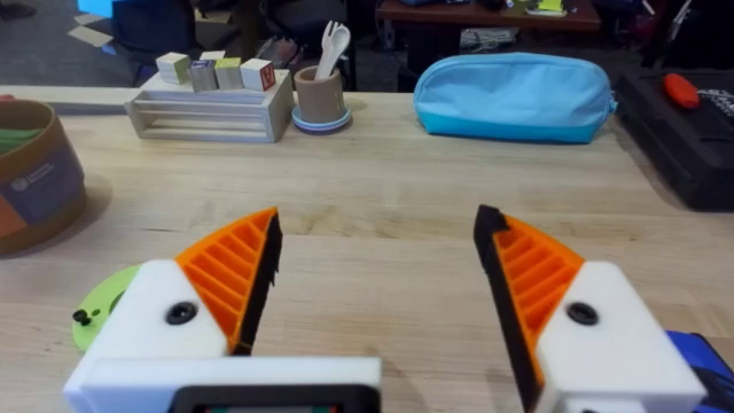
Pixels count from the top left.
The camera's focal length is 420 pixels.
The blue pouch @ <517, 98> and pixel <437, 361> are 34 cm apart.
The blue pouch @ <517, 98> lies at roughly 50 cm from the camera.
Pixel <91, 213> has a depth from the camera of 43 cm.
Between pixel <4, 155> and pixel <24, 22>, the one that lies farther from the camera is pixel <24, 22>.
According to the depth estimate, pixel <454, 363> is 30 cm from the camera.
